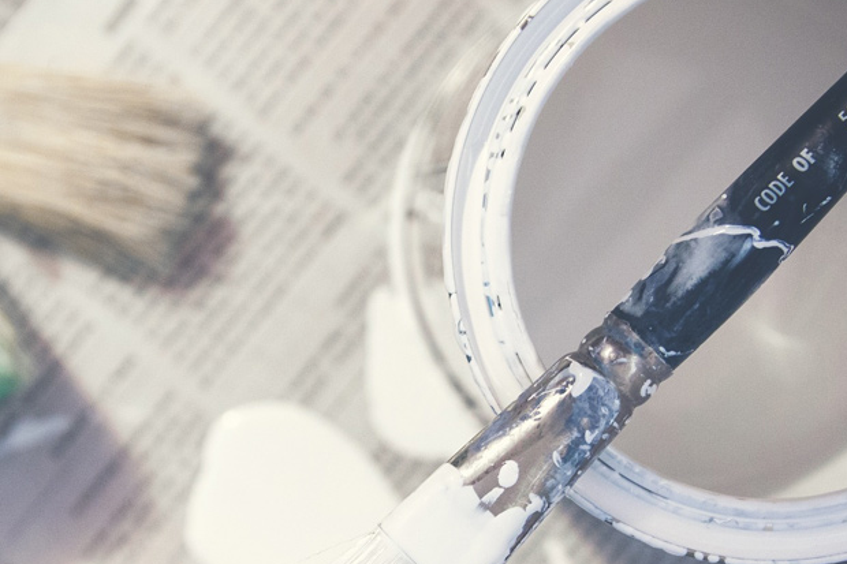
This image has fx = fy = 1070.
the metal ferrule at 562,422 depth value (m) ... 0.149
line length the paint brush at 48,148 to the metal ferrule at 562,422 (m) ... 0.125
